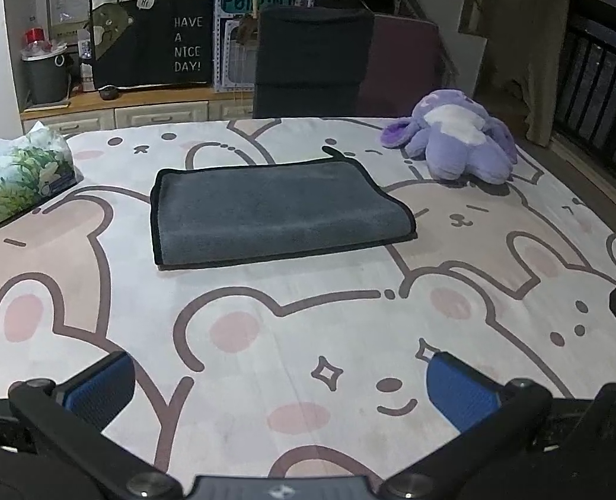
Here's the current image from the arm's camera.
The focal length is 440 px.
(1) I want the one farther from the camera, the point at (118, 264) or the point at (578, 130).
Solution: point at (578, 130)
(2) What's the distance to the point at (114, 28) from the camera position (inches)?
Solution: 71.5
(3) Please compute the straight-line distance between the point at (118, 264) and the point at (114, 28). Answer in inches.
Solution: 75.1
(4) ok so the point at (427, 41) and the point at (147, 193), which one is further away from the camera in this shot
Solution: point at (427, 41)
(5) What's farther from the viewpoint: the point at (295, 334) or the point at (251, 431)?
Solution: point at (295, 334)
